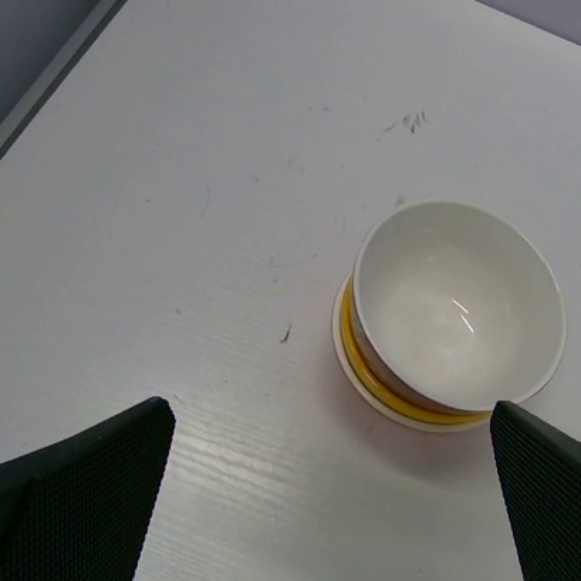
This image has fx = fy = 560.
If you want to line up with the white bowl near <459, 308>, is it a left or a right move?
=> right
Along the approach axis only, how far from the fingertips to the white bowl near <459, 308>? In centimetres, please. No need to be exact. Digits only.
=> 14
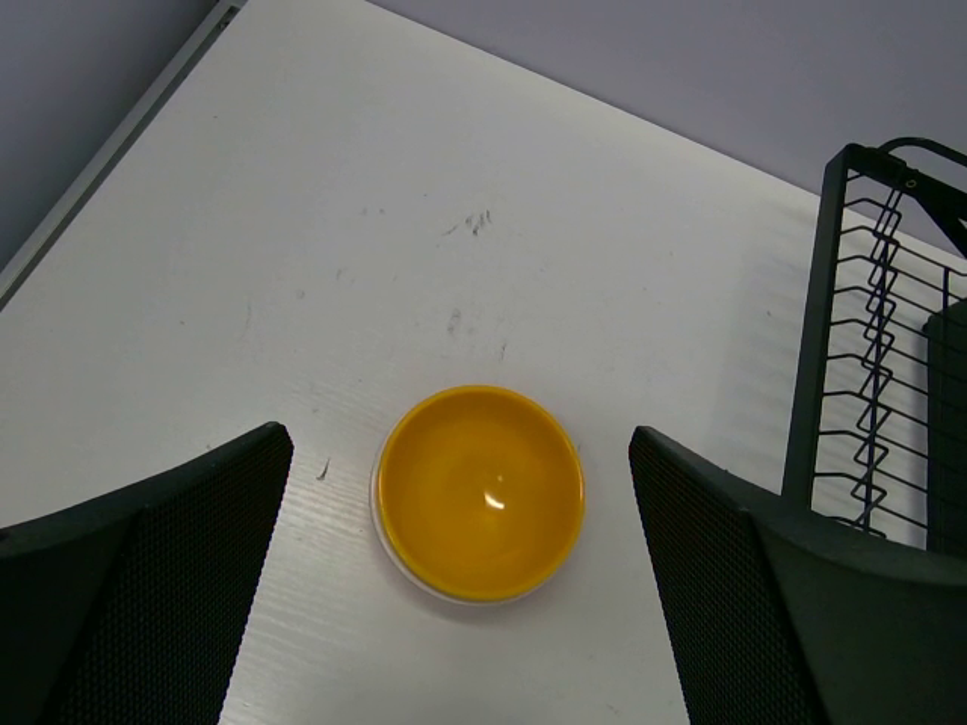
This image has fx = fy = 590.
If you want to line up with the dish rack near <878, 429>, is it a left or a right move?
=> right
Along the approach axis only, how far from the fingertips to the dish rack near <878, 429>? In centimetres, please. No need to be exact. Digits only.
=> 17
